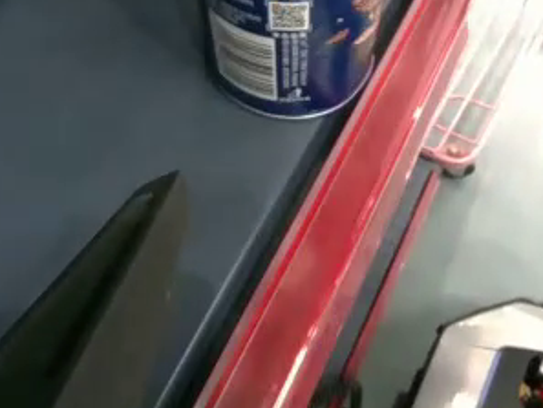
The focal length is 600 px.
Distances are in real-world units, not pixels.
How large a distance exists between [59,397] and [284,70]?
0.504 ft

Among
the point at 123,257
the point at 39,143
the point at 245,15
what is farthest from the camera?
the point at 39,143

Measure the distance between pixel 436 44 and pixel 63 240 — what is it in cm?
17.7

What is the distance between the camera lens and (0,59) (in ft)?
0.838

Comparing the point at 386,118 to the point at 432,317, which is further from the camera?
the point at 432,317

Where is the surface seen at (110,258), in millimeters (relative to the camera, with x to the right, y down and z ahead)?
(-26, 9, 107)

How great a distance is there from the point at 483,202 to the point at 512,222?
7.6 centimetres

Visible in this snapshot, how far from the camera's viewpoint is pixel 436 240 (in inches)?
47.23

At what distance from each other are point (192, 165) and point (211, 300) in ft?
0.174

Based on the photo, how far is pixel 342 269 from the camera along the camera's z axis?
237mm

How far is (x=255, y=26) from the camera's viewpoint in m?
0.198

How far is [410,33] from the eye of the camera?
255 millimetres

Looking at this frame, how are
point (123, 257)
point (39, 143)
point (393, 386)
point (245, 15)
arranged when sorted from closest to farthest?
point (123, 257), point (245, 15), point (39, 143), point (393, 386)

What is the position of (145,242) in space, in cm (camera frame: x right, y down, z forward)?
(-2.2, 0.7, 11.2)

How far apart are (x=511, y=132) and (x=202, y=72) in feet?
3.966

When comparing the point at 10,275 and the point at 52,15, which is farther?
the point at 52,15

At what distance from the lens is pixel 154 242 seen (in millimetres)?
116

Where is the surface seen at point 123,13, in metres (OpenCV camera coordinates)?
(-0.059, -0.077, 0.264)

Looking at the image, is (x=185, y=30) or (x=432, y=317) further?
(x=432, y=317)

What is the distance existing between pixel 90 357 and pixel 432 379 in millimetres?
921

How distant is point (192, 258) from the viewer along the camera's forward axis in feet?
0.702

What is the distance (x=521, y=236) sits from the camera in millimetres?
1207

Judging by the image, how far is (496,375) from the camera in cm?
93.3
